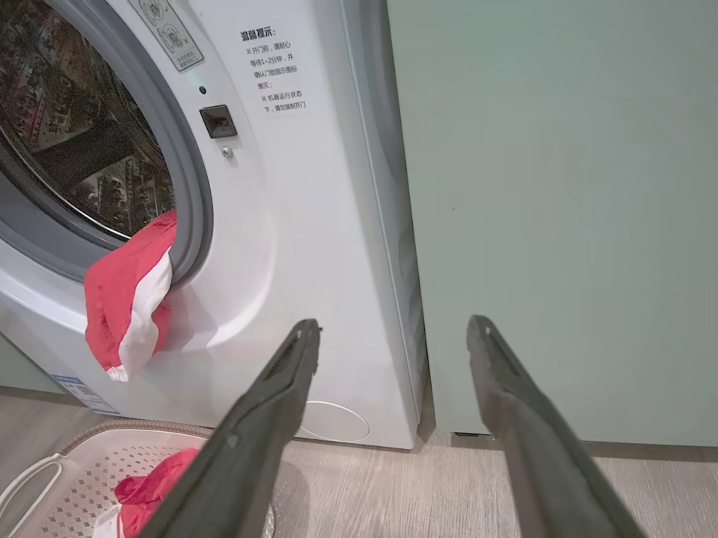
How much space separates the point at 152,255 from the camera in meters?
0.395

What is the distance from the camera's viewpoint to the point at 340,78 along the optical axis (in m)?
0.229

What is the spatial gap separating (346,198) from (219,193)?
12.3 cm

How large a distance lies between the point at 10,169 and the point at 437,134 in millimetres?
513

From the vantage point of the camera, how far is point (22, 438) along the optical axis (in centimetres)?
74.4

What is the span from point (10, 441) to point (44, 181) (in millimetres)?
597

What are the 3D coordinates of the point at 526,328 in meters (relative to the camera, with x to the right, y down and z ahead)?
(0.153, 0.055, 0.323)

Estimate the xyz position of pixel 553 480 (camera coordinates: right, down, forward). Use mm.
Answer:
(32, 35, 58)

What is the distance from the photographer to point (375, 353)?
15.31 inches

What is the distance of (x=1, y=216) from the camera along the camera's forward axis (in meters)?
0.427

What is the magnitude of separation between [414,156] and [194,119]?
6.71 inches

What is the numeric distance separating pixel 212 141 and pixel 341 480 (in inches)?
18.96

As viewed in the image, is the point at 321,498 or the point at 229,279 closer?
the point at 229,279

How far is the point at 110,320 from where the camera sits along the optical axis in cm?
42.3

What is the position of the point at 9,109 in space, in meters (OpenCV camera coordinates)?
(-0.444, -0.203, 0.477)

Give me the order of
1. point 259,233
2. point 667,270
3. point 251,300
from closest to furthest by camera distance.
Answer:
point 667,270 → point 259,233 → point 251,300

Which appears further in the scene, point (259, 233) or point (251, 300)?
point (251, 300)

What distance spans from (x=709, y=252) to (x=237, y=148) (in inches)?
14.20

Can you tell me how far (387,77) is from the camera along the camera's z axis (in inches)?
8.95

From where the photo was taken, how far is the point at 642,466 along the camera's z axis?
0.457 m

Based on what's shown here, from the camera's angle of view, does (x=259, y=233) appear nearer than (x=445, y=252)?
No

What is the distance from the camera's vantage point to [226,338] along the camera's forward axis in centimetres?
43.2

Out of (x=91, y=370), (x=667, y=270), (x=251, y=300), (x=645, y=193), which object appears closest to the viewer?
(x=645, y=193)
